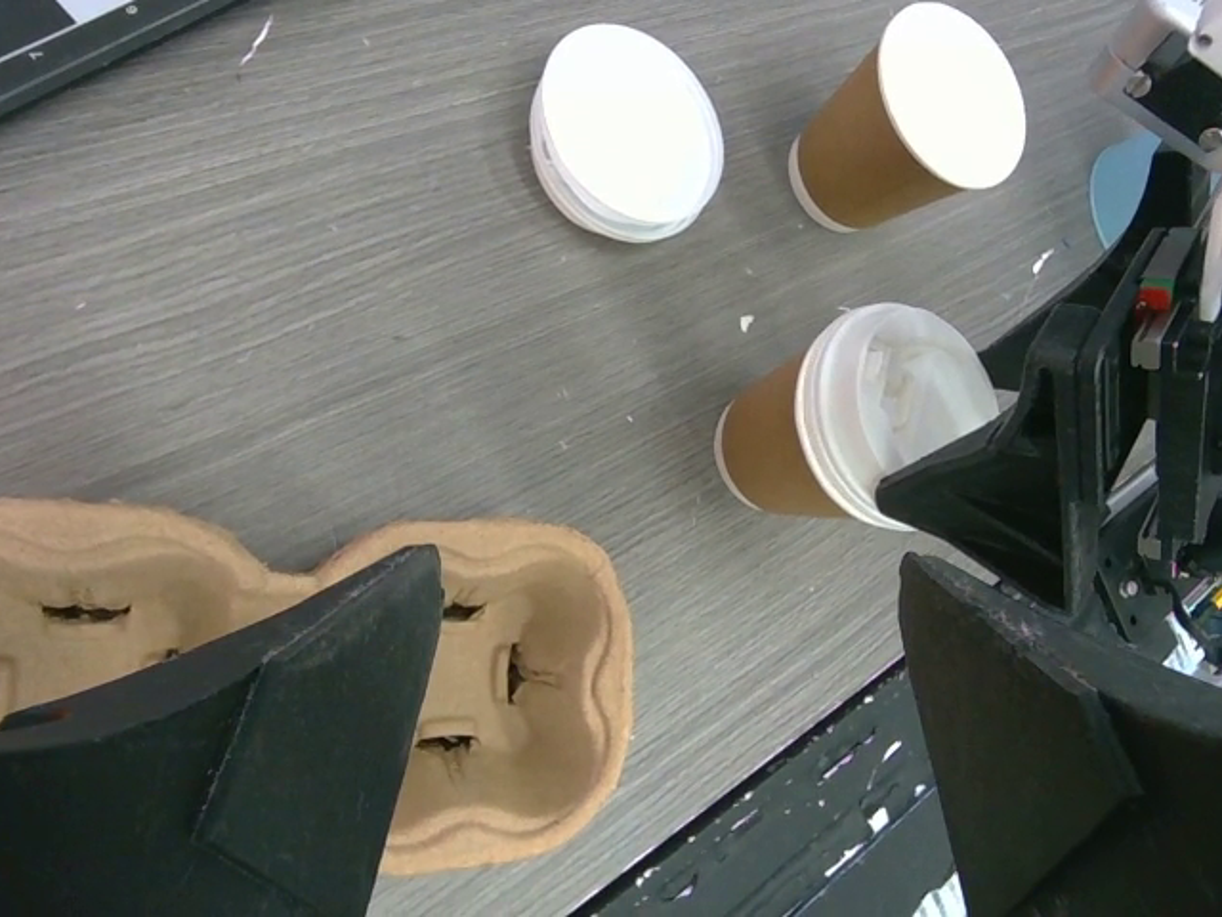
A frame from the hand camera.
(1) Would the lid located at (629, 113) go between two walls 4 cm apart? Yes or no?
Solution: No.
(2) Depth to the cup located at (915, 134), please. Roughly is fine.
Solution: 36 cm.
